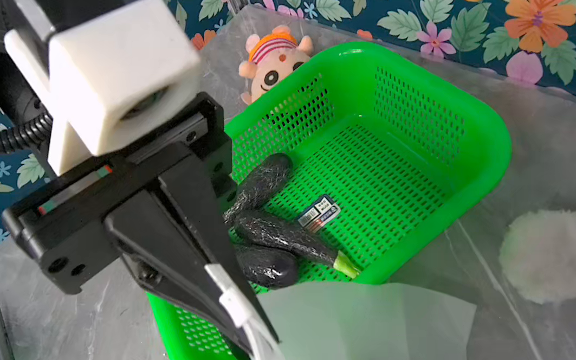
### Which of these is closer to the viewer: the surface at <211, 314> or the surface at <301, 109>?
The surface at <211, 314>.

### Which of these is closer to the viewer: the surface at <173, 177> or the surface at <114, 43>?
The surface at <114, 43>.

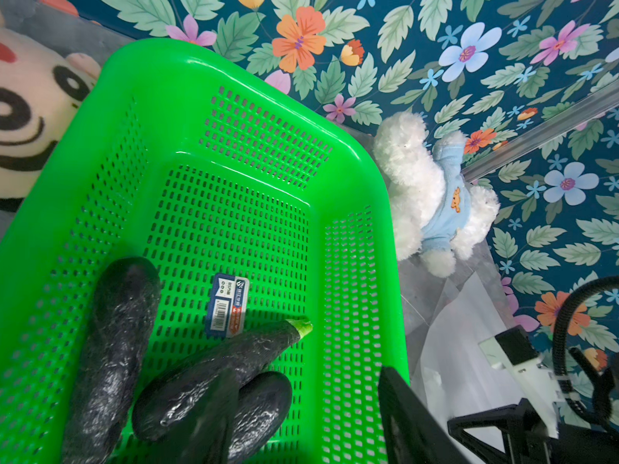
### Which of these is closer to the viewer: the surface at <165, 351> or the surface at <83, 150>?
The surface at <83, 150>.

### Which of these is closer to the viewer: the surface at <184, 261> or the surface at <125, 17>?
The surface at <184, 261>.

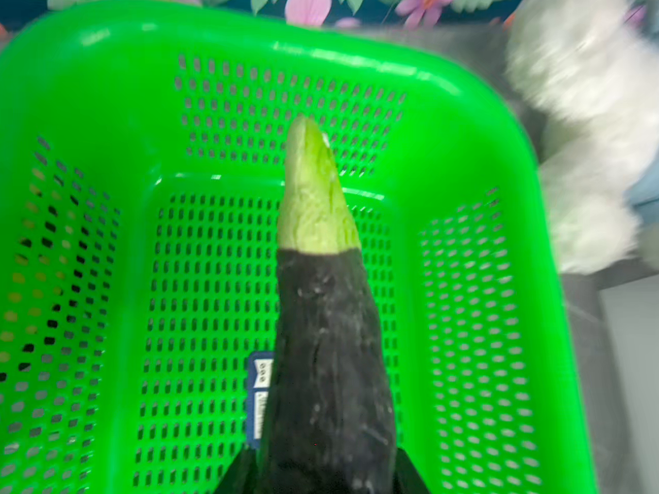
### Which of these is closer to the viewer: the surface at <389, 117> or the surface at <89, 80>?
The surface at <89, 80>.

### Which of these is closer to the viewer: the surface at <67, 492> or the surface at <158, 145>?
The surface at <67, 492>.

